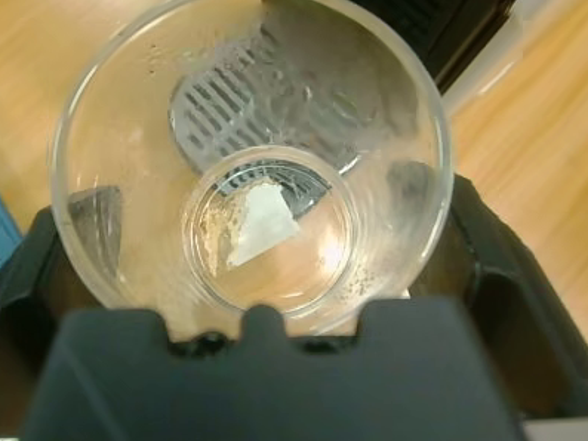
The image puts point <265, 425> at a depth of 4.6 centimeters.
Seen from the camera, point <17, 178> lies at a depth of 20.3 centimeters.
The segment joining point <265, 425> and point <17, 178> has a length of 21.1 centimeters.
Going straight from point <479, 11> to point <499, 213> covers 12.5 centimeters.
